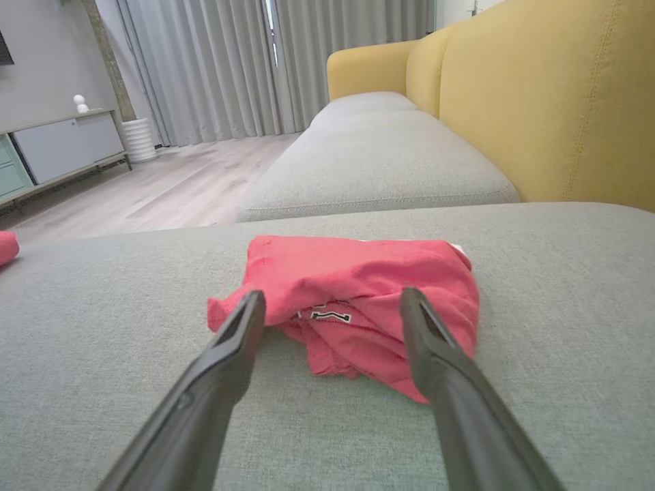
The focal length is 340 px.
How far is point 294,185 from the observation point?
0.699m

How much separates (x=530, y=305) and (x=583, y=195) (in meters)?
0.416

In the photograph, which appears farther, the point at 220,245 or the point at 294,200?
the point at 294,200

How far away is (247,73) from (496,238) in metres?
3.732

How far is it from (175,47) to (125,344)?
4.036 metres

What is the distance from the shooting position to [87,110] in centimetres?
271.8

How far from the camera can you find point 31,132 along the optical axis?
2.021 m

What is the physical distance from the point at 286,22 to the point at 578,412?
3.841 m

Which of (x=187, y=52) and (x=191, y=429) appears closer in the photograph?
(x=191, y=429)

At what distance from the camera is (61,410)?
20.9 centimetres

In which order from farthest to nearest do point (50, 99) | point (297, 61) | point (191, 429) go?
point (297, 61) > point (50, 99) > point (191, 429)

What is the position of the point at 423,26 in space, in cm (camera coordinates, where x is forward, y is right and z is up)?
(320.8, 88.0, 200.3)

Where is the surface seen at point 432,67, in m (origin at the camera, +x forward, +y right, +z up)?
(1.576, 0.474, 0.802)

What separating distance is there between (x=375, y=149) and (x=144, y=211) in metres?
1.524

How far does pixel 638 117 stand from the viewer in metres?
0.475

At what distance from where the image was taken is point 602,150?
19.98 inches

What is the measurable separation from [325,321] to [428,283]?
0.213ft

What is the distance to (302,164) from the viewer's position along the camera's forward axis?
79.1cm

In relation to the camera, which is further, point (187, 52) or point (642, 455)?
point (187, 52)

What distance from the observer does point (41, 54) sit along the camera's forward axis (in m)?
2.524

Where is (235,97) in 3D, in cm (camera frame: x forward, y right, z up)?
(362.0, -96.2, 153.2)

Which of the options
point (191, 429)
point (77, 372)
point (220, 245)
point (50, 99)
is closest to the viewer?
point (191, 429)

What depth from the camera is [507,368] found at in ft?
0.656
